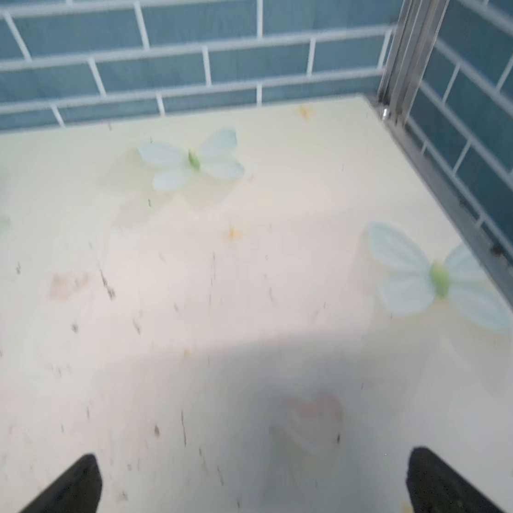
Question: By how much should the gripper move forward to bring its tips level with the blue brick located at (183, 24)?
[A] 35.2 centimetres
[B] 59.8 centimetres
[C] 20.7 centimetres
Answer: A

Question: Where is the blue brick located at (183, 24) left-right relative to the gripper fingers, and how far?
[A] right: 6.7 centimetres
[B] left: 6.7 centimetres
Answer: B

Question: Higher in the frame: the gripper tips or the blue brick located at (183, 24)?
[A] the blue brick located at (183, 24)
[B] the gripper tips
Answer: A

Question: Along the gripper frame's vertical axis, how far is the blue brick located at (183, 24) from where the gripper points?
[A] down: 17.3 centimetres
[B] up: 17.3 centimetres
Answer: B

